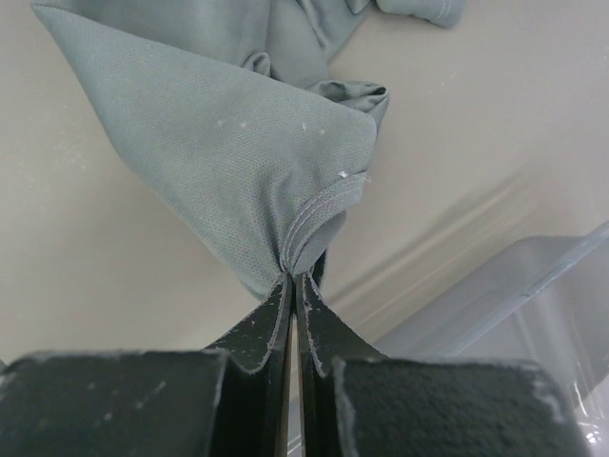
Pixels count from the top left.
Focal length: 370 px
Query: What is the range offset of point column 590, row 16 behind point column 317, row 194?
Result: ~16.7 centimetres
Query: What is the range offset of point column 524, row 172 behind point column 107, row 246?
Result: ~9.6 centimetres
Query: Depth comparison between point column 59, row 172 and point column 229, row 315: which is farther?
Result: point column 229, row 315
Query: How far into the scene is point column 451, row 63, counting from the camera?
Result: ~28.9 centimetres
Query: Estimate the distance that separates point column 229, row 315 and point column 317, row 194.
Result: ~13.9 centimetres
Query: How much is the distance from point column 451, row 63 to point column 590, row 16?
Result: ~15.5 centimetres
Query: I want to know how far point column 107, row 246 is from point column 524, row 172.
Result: ~33.8 centimetres
